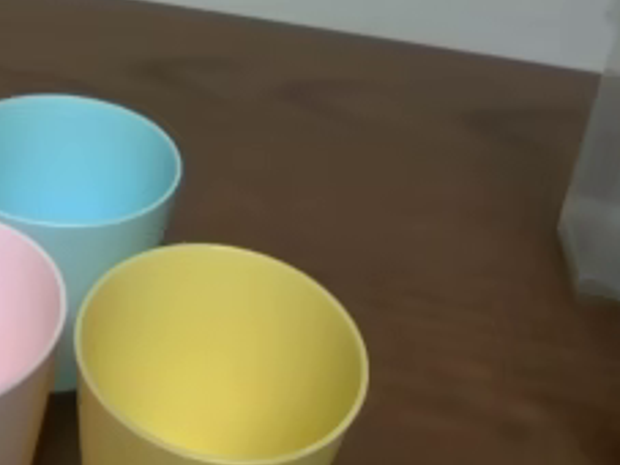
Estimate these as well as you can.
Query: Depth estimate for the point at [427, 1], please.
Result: 595 mm
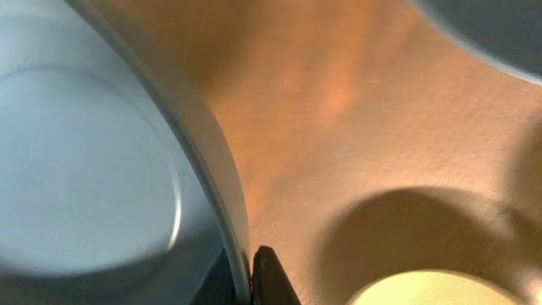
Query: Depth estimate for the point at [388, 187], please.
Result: 201 mm
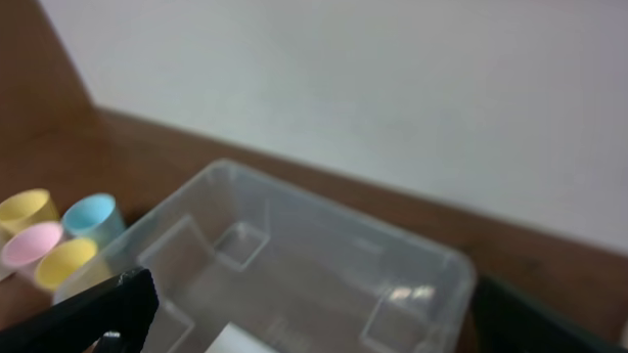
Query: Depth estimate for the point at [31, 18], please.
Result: 801 mm
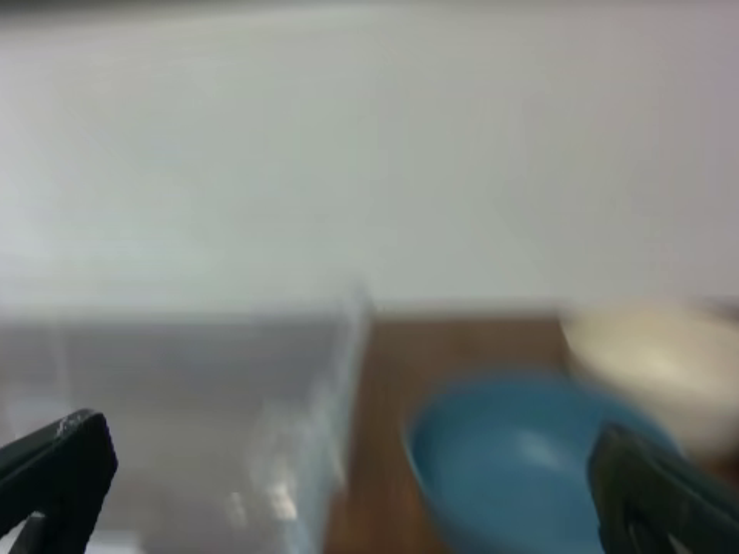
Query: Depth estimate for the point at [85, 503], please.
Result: 86 mm
